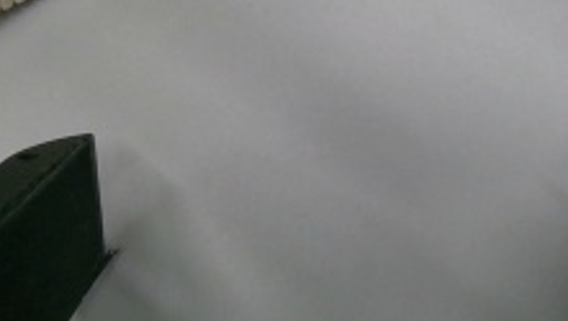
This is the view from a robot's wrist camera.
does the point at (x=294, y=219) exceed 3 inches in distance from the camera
Yes

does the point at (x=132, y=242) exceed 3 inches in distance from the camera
Yes

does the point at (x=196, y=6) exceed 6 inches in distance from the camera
No

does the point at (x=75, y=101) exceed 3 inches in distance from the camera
Yes

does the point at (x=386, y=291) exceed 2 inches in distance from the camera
Yes

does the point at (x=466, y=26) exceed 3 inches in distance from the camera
Yes

